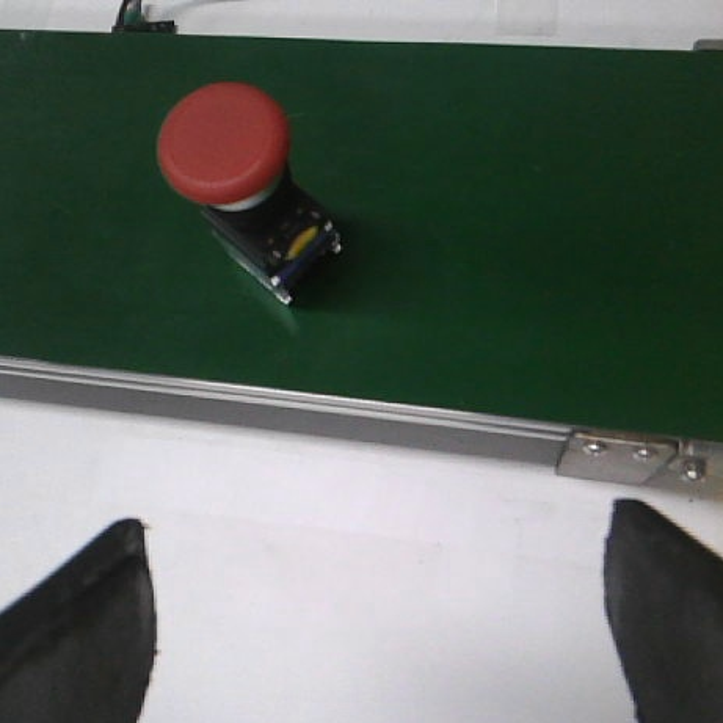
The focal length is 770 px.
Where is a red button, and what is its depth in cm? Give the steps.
Position in the image: (223, 140)
Opposite edges: (163, 173), (282, 113)
Size in pixels = √((282 - 163)² + (173 - 113)²) = 133 px
Actual size ≈ 3.7 cm
Distance from the camera = focal length × actual size / size in pixels = 770 × 3.7 / 133 = 21.4 cm
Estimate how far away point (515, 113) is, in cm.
29.2
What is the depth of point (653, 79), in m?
0.29
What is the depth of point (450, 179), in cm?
28.8
